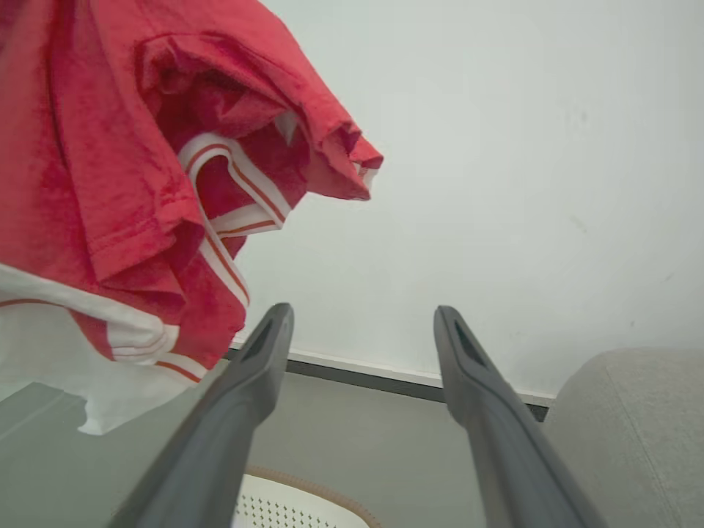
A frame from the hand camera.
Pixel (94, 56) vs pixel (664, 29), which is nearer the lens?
pixel (94, 56)
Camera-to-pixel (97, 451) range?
69.8 centimetres
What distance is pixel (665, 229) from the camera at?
54.2 centimetres
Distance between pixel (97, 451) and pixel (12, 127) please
78.6 centimetres
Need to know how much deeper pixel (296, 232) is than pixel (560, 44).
24.5 centimetres
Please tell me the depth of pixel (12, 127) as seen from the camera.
15.7 centimetres
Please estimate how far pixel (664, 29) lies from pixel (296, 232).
67.3 centimetres
